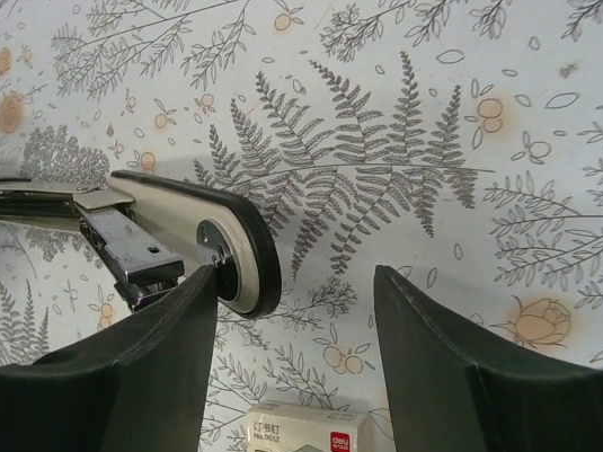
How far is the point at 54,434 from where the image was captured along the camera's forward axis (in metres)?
0.06

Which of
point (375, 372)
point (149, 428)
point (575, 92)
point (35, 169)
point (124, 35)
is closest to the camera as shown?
point (149, 428)

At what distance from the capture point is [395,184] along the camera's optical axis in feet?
0.62

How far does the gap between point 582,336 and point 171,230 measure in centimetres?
16.7

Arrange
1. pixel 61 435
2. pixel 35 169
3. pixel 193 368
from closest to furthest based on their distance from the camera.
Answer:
pixel 61 435, pixel 193 368, pixel 35 169

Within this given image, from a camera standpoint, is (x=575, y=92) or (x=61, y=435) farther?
(x=575, y=92)

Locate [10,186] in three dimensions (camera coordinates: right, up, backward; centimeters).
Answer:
(-18.3, 2.5, -27.6)

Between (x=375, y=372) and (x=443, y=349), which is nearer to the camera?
(x=443, y=349)

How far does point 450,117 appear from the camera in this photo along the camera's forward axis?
177 millimetres

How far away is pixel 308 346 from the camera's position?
0.21m

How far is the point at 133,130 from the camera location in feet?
0.84

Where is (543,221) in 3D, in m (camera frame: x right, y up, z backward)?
(0.090, 0.002, -0.163)

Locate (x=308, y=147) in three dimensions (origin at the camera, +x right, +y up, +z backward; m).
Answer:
(0.003, 0.037, -0.206)

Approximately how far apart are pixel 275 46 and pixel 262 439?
18.3 cm

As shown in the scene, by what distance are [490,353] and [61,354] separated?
7.5 centimetres

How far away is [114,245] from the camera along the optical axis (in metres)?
0.17

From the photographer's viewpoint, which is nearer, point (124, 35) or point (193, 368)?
point (193, 368)

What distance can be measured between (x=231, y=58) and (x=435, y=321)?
0.18 m

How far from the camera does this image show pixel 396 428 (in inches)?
4.69

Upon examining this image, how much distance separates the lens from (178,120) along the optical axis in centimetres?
24.2

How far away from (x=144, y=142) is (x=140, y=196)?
0.05 m

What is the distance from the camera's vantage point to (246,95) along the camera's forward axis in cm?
22.2

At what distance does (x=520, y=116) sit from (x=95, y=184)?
237mm
